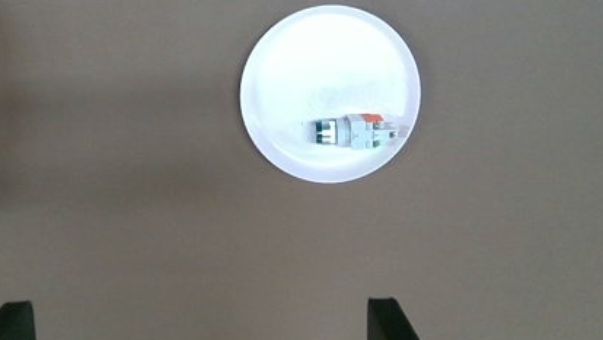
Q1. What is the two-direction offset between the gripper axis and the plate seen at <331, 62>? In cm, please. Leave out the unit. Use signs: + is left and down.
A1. [-11.0, -5.4]

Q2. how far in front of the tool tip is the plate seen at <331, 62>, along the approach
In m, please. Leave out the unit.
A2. 0.427

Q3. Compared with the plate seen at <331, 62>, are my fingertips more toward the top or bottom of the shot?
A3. bottom

